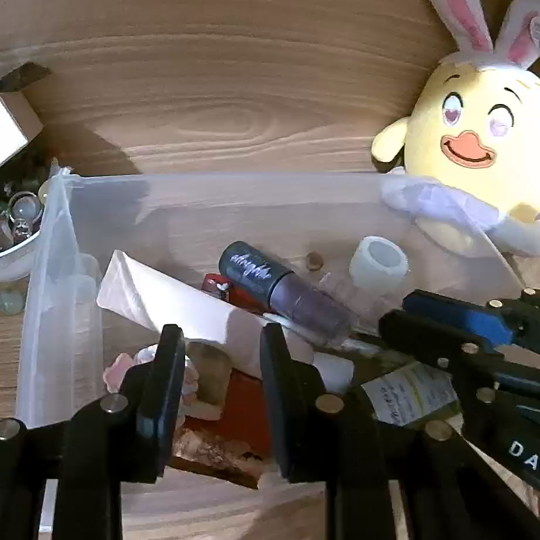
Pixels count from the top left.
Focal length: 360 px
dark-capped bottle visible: yes
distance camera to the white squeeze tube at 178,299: 18 centimeters
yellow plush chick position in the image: 484,147
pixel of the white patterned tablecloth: white patterned tablecloth not visible
